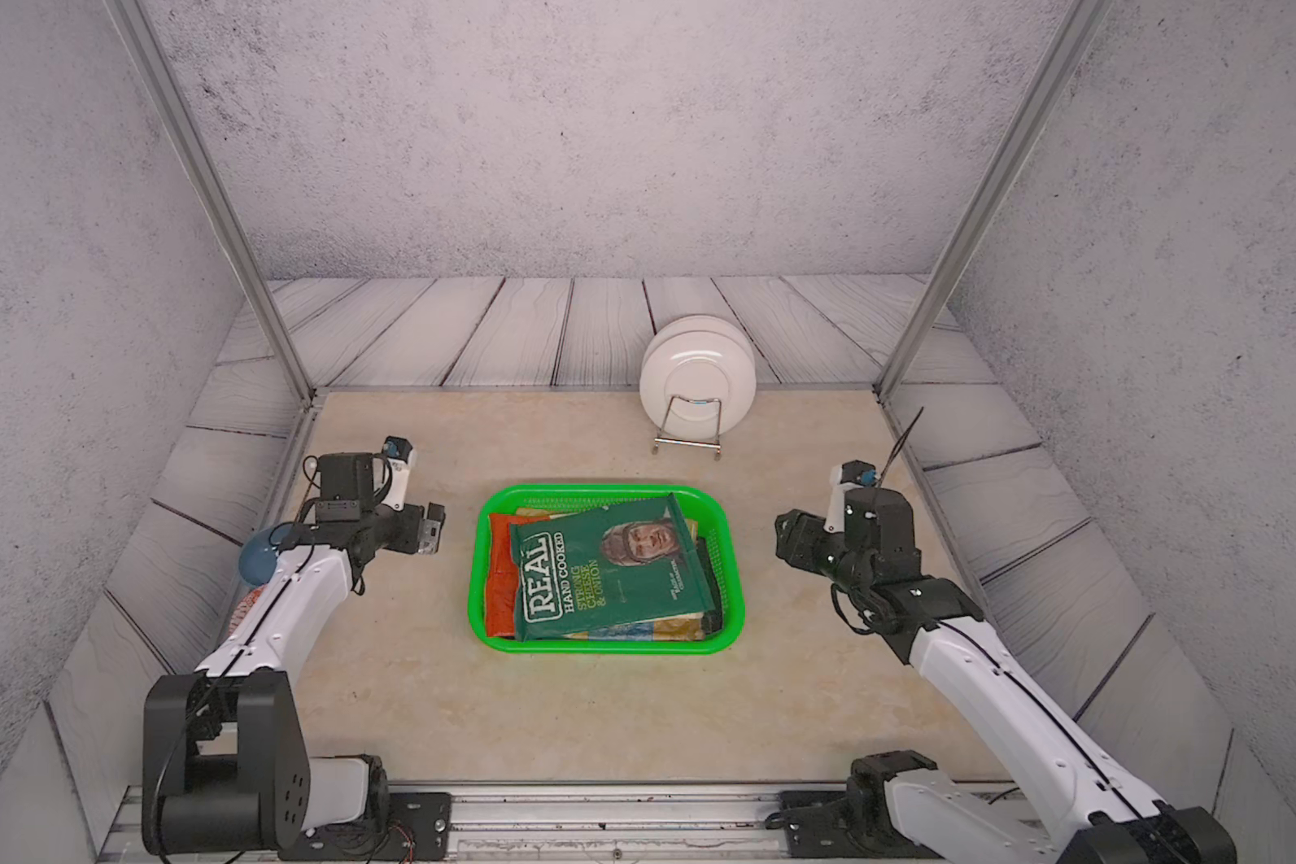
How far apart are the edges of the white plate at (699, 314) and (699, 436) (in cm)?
21.3
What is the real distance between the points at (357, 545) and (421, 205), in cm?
58.9
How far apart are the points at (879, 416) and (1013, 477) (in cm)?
29.7
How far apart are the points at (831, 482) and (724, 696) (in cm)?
33.7
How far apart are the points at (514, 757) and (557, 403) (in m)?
0.638
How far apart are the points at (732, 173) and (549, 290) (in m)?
0.352
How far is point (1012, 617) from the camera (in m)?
0.933
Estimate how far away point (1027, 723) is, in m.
0.467
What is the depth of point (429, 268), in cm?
106.5
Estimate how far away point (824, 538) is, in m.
0.733
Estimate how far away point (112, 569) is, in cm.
74.0
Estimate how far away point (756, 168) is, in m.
0.935
